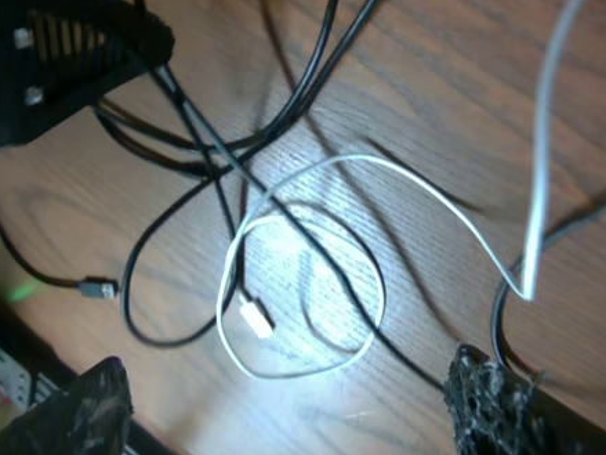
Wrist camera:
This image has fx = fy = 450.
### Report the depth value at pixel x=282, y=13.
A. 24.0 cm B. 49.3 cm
A.

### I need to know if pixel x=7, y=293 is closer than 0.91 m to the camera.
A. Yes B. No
A.

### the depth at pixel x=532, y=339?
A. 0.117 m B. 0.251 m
B.

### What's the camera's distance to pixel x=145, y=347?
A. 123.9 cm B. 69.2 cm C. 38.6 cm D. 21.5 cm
C.

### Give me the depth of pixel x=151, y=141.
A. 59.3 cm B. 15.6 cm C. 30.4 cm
C.

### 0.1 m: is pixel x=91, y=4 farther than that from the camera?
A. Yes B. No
A.

